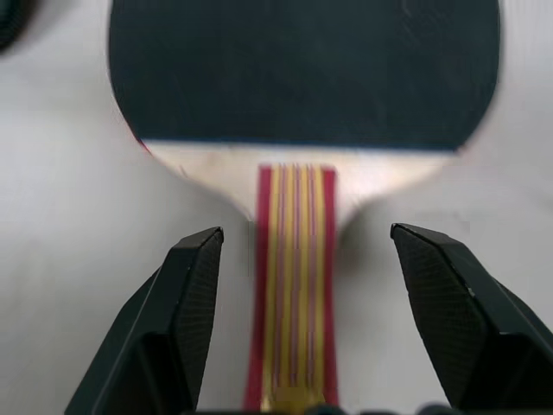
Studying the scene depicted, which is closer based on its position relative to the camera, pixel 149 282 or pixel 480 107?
pixel 149 282

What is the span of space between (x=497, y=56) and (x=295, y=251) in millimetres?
100

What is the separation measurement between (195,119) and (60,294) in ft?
0.253

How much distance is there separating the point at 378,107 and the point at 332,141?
2.1 cm

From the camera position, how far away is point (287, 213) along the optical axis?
0.106 metres

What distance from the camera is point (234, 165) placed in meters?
0.113

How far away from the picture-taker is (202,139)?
0.376ft

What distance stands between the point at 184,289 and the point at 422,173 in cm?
9.0

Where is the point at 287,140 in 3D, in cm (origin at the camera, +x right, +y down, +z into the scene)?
(0.5, -2.3, 11.6)

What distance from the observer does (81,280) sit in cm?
11.9

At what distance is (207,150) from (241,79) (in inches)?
1.08

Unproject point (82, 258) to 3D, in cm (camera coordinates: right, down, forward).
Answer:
(-6.8, 1.8, 12.1)

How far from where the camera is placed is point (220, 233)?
10.4cm

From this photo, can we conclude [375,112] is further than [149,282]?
Yes

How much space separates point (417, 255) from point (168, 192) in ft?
0.282

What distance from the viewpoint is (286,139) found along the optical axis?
0.116m

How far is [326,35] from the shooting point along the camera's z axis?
11.9cm

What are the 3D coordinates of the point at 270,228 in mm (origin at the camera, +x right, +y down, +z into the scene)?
(0, 6, 104)

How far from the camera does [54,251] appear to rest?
0.121 meters

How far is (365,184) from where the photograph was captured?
11.3 centimetres
